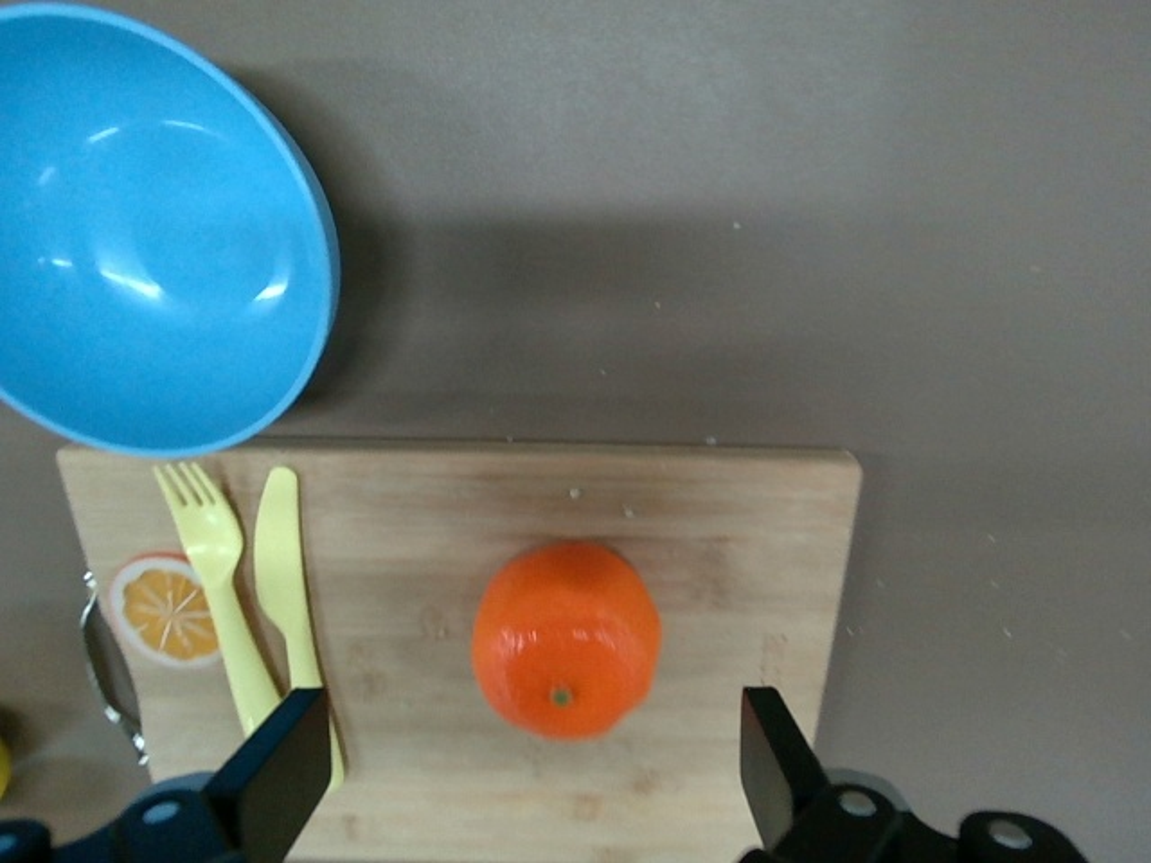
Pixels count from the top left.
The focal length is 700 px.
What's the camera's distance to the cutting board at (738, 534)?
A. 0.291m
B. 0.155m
A

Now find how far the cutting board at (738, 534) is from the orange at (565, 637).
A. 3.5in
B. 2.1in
A

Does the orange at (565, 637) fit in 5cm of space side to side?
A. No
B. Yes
A

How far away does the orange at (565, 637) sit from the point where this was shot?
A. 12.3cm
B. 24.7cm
B

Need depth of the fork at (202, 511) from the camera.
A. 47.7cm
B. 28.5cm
B

